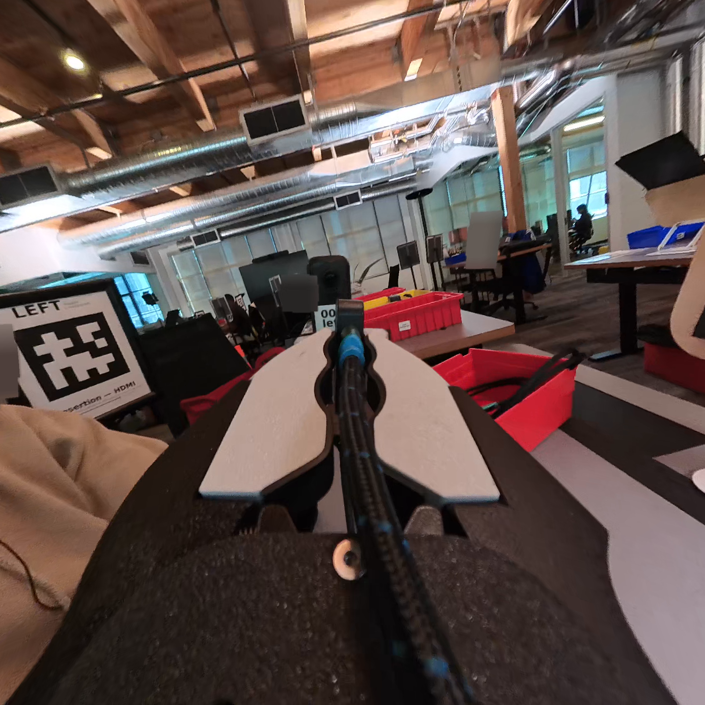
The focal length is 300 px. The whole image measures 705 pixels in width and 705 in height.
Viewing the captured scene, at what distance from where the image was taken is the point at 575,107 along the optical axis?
422.8 cm

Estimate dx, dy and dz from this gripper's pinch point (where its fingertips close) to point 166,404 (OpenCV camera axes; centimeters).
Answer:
(-65.1, 19.2, 89.3)

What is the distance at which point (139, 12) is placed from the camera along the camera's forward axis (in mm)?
2286

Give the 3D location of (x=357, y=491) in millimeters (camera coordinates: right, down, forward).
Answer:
(1, 29, 62)

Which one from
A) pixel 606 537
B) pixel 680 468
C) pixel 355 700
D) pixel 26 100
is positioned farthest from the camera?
pixel 26 100

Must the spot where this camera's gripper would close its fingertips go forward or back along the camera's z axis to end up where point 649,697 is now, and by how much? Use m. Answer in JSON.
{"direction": "back", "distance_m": 0.105}

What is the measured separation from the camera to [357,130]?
3496mm

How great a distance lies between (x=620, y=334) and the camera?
2.119m

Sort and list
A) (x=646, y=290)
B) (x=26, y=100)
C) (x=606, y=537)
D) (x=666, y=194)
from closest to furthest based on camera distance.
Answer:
(x=606, y=537), (x=666, y=194), (x=26, y=100), (x=646, y=290)

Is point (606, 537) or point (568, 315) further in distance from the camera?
point (568, 315)

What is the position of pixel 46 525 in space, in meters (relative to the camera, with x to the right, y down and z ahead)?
(-0.299, 0.169, 0.289)

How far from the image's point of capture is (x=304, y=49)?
2.778m

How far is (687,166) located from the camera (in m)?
1.359

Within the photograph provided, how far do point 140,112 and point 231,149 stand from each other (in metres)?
1.269

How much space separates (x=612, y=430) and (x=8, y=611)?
28.29 inches

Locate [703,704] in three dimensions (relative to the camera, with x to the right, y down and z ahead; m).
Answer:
(0.232, 0.233, 0.196)

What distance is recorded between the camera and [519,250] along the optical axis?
3.162 m

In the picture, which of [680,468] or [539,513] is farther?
[680,468]

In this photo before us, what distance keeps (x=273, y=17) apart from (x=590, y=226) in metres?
5.167

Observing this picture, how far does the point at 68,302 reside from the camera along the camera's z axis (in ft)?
2.062

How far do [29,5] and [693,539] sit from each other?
4154 mm

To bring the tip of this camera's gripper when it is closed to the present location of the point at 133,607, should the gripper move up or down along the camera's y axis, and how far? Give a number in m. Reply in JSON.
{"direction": "down", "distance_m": 0.046}

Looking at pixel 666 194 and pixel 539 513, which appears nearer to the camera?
pixel 539 513

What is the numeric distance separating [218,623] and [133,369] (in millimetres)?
859

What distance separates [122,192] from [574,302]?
556.4 cm

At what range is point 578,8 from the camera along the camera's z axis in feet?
10.594

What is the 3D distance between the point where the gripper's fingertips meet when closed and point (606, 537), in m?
0.365
